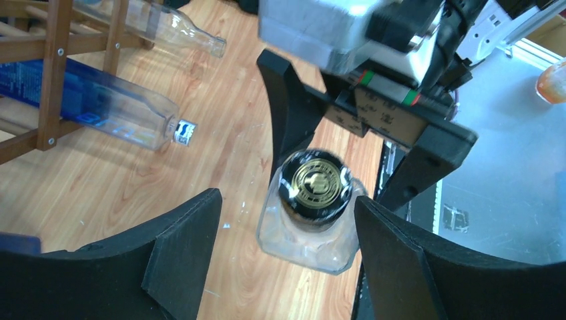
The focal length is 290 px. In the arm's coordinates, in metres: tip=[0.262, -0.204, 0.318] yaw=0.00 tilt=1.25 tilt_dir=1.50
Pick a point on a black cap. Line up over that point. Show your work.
Black cap: pixel (315, 179)
Where the gripper would land: (286, 198)
Error right in the image: about 0.001 m
Error up in the image: about -0.004 m
Image right, in the arm's axes = (cos(yaw), sin(yaw)) = (cos(0.00), sin(0.00)) = (1.000, 0.000)
Image up, in the arm's axes = (-sin(yaw), cos(yaw)) = (0.000, 1.000)
Move = error right * image right + error up * image up = 0.001 * (1.000, 0.000) + (-0.004) * (0.000, 1.000) = (0.001, -0.004) m
Target = tip + move = (0.262, -0.204) + (0.001, -0.004) = (0.263, -0.208) m
Length of the move = sqrt(0.001^2 + (-0.004)^2) = 0.004 m
Lined up to begin with (within 0.02 m)? 0.004 < 0.02, so yes
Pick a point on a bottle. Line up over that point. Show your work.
Bottle: pixel (107, 103)
Where the gripper would land: (286, 198)
Error right in the image: about -0.187 m
Error up in the image: about 0.156 m
Image right, in the arm's axes = (cos(yaw), sin(yaw)) = (cos(0.00), sin(0.00)) = (1.000, 0.000)
Image up, in the arm's axes = (-sin(yaw), cos(yaw)) = (0.000, 1.000)
Move = error right * image right + error up * image up = -0.187 * (1.000, 0.000) + 0.156 * (0.000, 1.000) = (-0.187, 0.156) m
Target = tip + move = (0.262, -0.204) + (-0.187, 0.156) = (0.075, -0.048) m
Length of the move = sqrt((-0.187)^2 + 0.156^2) = 0.244 m
Lined up to begin with (within 0.02 m)? 0.244 >= 0.02, so no
